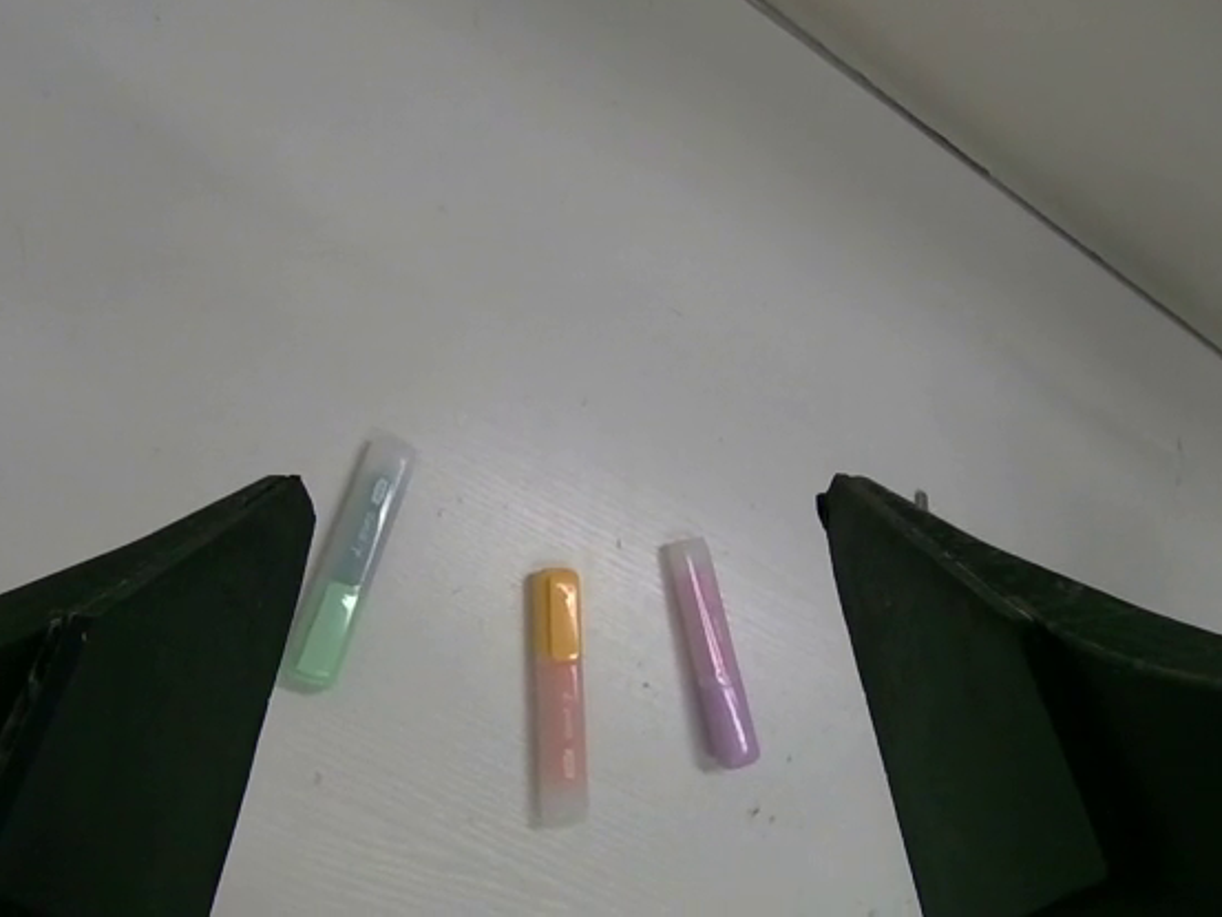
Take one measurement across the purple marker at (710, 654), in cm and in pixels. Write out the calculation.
True size: about 11.6 cm
Opposite edges: (682, 542), (739, 767)
Size in the image = sqrt((739 - 682)^2 + (767 - 542)^2) = 232 px
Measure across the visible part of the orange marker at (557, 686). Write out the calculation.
True size: about 11.7 cm
Opposite edges: (554, 568), (562, 822)
Size in the image = sqrt((562 - 554)^2 + (822 - 568)^2) = 254 px
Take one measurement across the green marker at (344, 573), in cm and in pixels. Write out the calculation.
True size: about 11.9 cm
Opposite edges: (304, 686), (393, 439)
Size in the image = sqrt((393 - 304)^2 + (686 - 439)^2) = 263 px
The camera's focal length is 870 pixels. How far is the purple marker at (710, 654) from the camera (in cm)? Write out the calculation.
Distance from the camera = focal length * true size / size in the image = 870 * 11.6 / 232 = 43.5 cm
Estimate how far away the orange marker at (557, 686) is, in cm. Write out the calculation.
Distance from the camera = focal length * true size / size in the image = 870 * 11.7 / 254 = 40.1 cm
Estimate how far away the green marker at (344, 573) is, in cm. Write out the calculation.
Distance from the camera = focal length * true size / size in the image = 870 * 11.9 / 263 = 39.4 cm
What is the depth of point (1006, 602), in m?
0.089
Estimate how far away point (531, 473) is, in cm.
45.3
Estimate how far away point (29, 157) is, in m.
0.398
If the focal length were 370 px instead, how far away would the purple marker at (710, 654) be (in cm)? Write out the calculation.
Distance from the camera = focal length * true size / size in the image = 370 * 11.6 / 232 = 18.5 cm
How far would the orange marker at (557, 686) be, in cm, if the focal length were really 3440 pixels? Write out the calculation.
Distance from the camera = focal length * true size / size in the image = 3440 * 11.7 / 254 = 158.5 cm
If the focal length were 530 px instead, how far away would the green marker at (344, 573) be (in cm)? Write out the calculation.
Distance from the camera = focal length * true size / size in the image = 530 * 11.9 / 263 = 24.0 cm
